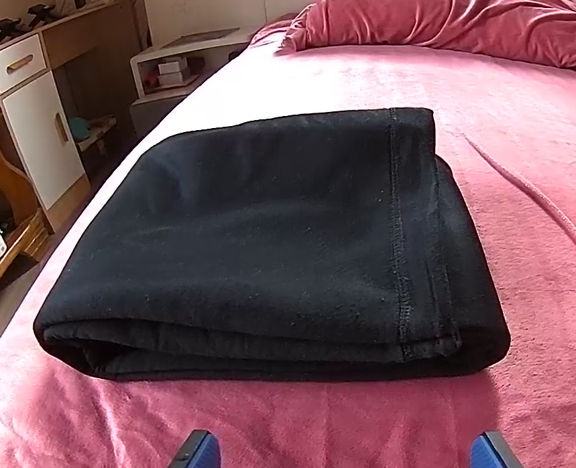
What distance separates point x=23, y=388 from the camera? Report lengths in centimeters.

roughly 27.0 cm

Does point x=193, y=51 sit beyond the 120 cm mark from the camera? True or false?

true

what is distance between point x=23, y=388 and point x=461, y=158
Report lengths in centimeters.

roughly 49.9 cm

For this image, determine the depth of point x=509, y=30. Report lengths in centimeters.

roughly 87.4 cm

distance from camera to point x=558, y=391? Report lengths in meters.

roughly 0.202 m

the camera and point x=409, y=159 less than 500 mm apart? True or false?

true

